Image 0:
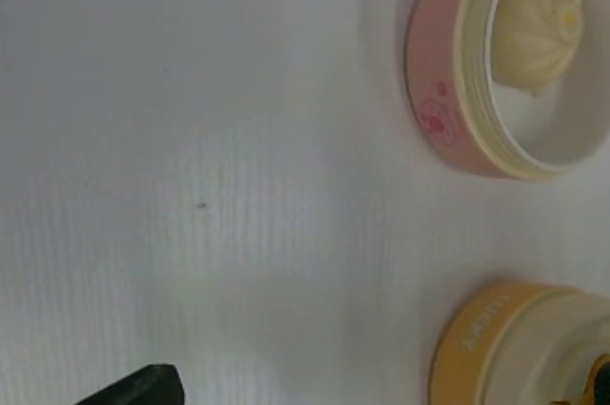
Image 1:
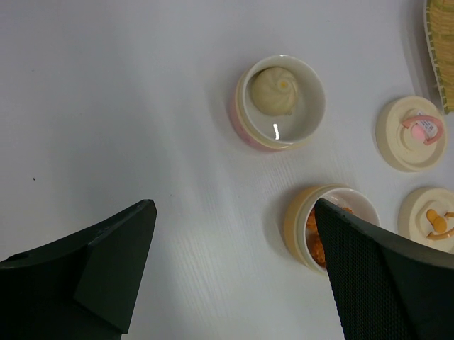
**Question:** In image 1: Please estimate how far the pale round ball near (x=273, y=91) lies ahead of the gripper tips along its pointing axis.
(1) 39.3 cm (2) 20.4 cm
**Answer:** 2

